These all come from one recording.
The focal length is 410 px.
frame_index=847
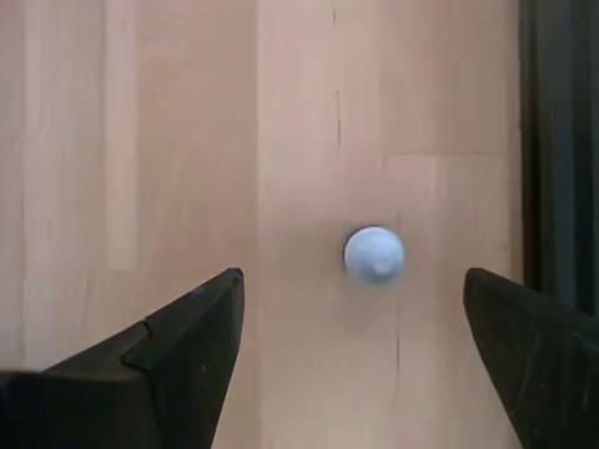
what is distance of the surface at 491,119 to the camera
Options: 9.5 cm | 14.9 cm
14.9 cm
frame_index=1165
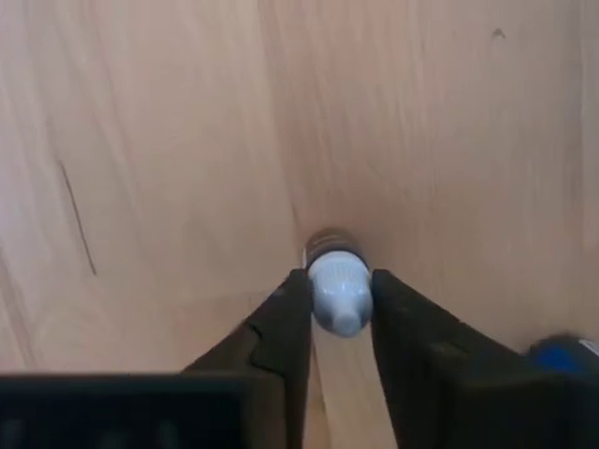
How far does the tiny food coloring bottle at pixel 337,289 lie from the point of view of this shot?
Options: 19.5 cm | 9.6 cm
9.6 cm
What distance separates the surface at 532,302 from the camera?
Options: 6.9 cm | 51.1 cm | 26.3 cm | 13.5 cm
13.5 cm
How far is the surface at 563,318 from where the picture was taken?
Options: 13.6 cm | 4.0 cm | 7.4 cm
13.6 cm
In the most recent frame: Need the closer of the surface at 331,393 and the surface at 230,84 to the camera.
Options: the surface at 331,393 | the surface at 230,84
the surface at 230,84
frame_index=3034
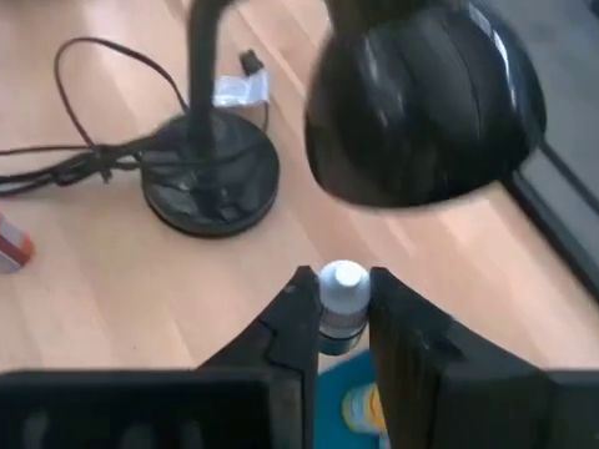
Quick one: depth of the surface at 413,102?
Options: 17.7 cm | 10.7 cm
17.7 cm
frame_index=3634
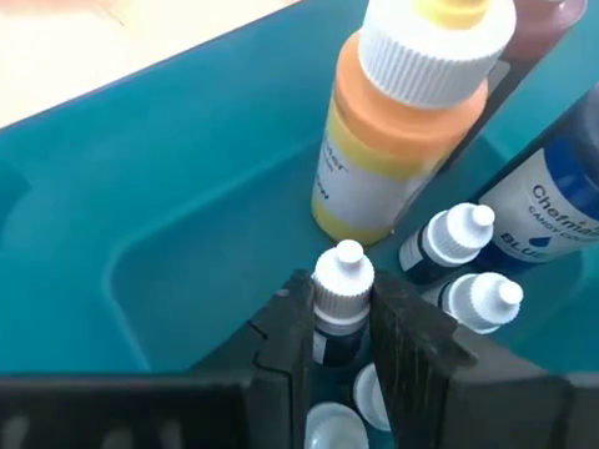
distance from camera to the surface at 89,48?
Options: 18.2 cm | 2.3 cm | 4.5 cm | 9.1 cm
18.2 cm
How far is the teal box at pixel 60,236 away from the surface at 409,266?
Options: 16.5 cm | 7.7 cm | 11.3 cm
11.3 cm
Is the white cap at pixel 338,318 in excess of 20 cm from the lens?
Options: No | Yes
No
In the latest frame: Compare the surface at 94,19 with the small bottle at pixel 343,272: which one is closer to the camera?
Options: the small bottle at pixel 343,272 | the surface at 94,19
the small bottle at pixel 343,272
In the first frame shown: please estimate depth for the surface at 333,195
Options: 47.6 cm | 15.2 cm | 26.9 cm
15.2 cm
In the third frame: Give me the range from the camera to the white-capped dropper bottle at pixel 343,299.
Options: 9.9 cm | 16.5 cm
9.9 cm
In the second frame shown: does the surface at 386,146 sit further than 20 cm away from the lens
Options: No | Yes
No
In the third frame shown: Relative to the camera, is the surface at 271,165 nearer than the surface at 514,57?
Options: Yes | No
No
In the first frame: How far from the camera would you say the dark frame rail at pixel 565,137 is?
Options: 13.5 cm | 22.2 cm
13.5 cm
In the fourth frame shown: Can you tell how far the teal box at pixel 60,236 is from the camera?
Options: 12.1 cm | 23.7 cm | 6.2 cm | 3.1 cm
12.1 cm
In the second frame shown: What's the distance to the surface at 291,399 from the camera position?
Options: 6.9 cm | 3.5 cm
6.9 cm
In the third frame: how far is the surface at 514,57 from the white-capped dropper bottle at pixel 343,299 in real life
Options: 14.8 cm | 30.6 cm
14.8 cm
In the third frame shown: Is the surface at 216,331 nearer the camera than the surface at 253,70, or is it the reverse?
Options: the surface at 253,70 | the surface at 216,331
the surface at 216,331
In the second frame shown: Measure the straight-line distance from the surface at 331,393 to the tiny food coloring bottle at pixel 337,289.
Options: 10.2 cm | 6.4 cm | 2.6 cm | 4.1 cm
6.4 cm
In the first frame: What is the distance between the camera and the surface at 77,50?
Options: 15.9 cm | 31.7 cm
15.9 cm
